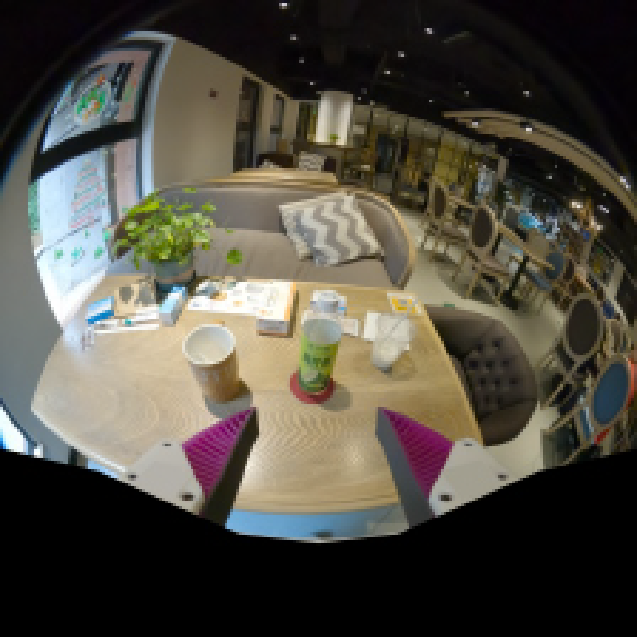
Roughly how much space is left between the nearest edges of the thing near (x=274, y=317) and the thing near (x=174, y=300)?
22.0 cm.
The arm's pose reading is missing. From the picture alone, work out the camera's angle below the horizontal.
41°.
